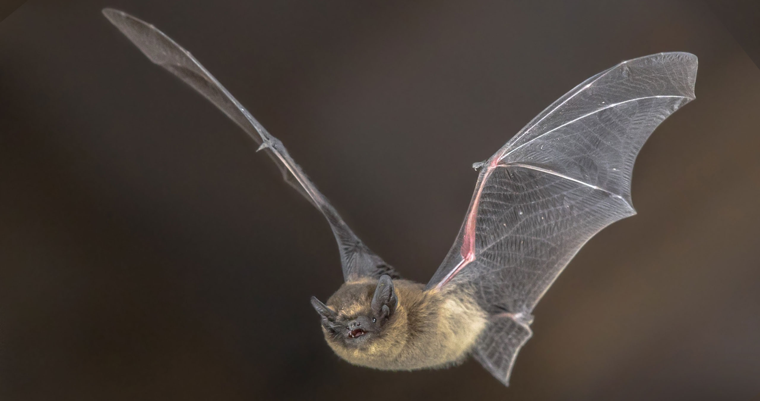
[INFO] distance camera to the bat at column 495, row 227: 12.0 cm
